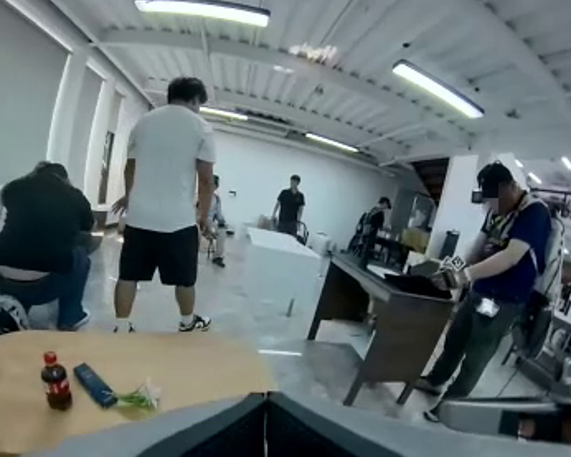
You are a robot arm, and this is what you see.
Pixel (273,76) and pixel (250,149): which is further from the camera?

pixel (250,149)

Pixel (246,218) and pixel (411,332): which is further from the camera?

pixel (246,218)

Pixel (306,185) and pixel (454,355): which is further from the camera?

pixel (306,185)

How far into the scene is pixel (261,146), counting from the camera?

5.43m

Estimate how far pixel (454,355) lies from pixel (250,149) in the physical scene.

5.17m

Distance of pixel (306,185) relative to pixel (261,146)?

1.30m

